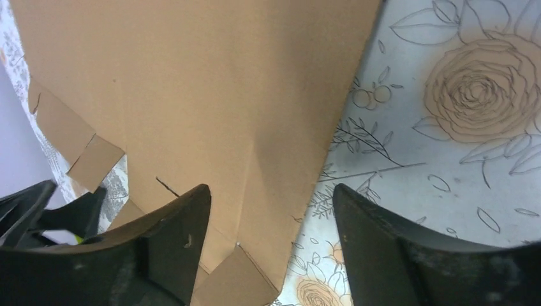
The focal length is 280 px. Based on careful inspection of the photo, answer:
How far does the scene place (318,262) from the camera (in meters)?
0.192

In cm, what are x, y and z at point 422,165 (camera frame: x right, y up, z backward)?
(7.1, -0.4, -13.1)

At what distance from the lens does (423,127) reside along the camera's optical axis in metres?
0.126

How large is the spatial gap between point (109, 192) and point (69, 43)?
205 millimetres

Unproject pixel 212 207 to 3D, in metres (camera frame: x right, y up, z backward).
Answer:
(-0.055, -0.047, -0.250)

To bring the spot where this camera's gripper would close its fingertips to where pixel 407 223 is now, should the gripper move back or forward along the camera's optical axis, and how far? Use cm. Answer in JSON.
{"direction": "back", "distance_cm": 5.9}

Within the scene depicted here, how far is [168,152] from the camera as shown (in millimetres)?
266

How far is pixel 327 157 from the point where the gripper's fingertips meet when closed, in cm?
3.9

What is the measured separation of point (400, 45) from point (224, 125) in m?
0.128

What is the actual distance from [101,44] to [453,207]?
0.336m

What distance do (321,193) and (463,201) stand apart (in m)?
0.074

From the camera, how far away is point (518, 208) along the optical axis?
11.3cm

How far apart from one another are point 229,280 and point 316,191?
11.9 cm

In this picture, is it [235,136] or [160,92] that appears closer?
[235,136]

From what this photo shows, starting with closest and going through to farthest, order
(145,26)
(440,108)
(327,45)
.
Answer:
(440,108), (327,45), (145,26)

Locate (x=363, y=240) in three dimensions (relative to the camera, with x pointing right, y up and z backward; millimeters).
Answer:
(34, -31, -103)

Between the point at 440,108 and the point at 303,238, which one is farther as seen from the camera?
the point at 303,238

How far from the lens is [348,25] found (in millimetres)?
132

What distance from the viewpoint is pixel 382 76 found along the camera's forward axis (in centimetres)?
13.0

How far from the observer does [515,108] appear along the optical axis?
0.343 feet

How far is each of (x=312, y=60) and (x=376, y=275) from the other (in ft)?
0.357

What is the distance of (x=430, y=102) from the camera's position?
0.121m

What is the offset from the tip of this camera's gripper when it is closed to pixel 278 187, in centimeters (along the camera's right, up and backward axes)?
(0.4, -0.3, -4.3)

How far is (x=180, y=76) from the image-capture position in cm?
22.1

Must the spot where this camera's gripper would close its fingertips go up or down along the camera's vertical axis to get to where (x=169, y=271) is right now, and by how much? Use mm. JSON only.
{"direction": "down", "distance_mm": 21}

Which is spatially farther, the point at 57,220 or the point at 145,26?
the point at 57,220

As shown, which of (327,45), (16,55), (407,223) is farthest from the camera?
(16,55)
